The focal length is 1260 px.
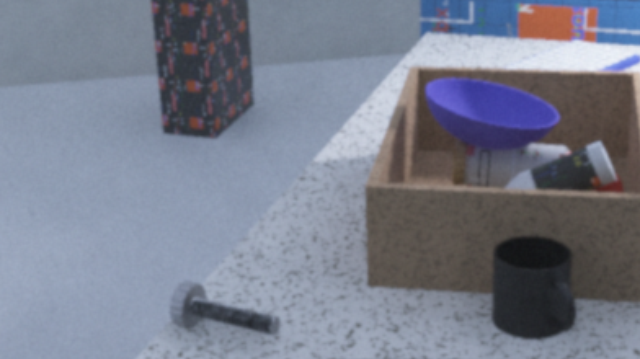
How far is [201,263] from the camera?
2880mm

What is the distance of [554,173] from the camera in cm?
141.5

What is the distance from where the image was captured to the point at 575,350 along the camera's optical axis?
1251 millimetres

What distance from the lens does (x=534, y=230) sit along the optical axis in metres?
1.321

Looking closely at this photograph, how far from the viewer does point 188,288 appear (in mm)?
1297

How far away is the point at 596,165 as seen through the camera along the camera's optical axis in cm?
140.0

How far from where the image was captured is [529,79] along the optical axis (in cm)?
166.1

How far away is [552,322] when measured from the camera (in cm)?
125.9

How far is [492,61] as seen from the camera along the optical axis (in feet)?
6.813

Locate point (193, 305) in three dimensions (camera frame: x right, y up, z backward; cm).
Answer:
(-13.1, -13.1, -130.0)

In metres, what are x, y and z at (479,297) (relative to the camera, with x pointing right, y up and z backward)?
(0.170, -0.127, -1.354)
